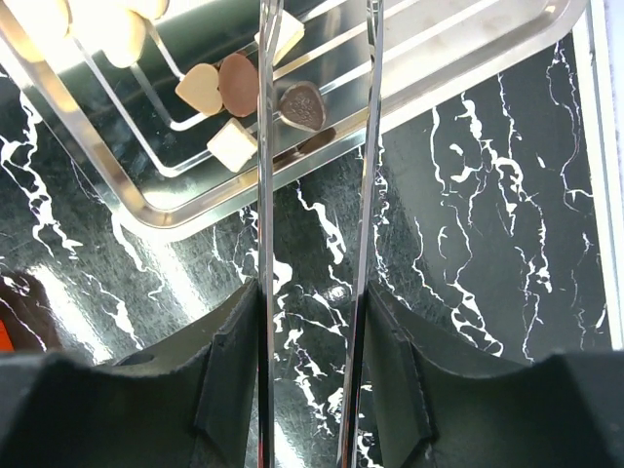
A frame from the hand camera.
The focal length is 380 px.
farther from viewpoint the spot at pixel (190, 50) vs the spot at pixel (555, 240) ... the spot at pixel (555, 240)
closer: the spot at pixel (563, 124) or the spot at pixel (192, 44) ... the spot at pixel (192, 44)
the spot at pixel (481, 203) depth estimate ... 0.295 m
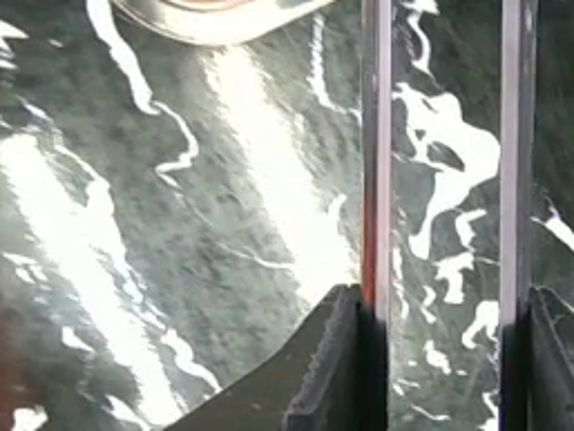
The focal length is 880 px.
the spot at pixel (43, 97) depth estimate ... 0.302 m
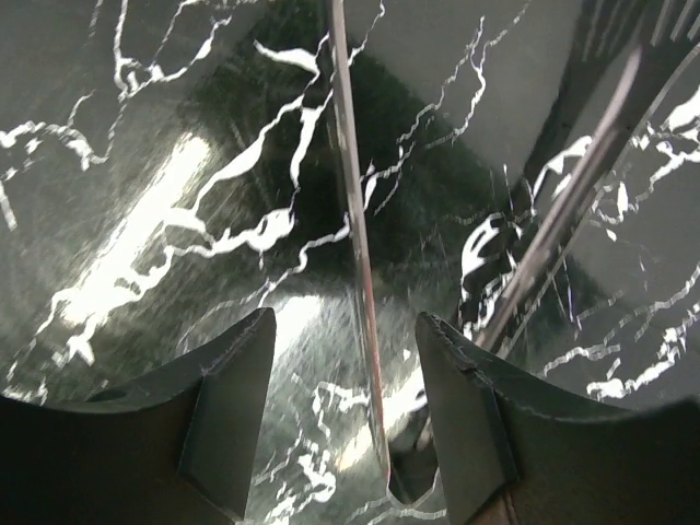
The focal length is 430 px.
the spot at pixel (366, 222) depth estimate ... 0.175 m
